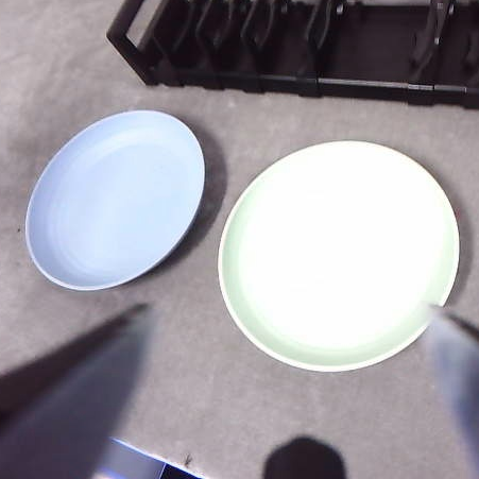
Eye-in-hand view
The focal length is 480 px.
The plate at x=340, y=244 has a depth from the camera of 41.8 cm.
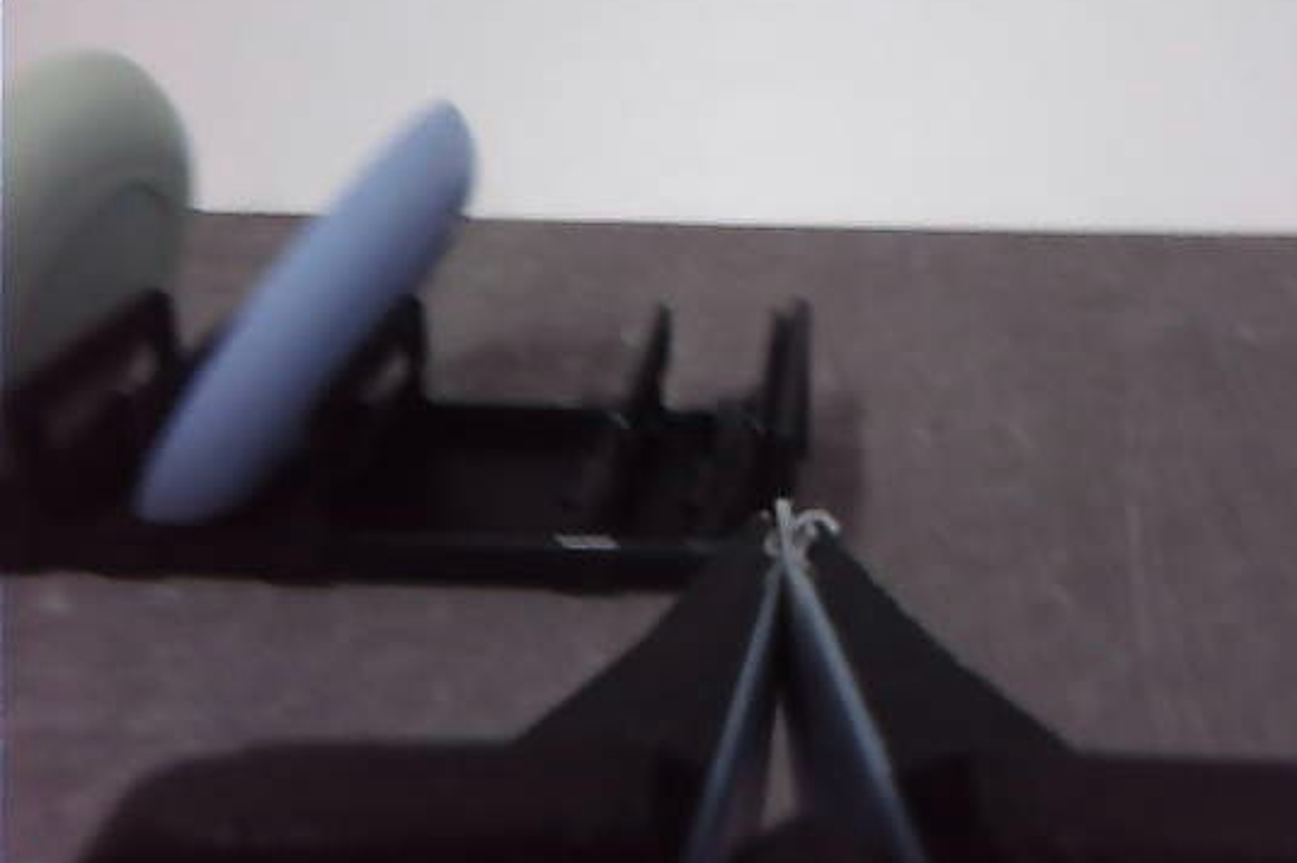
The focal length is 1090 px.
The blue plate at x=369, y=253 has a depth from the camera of 38.3 cm.
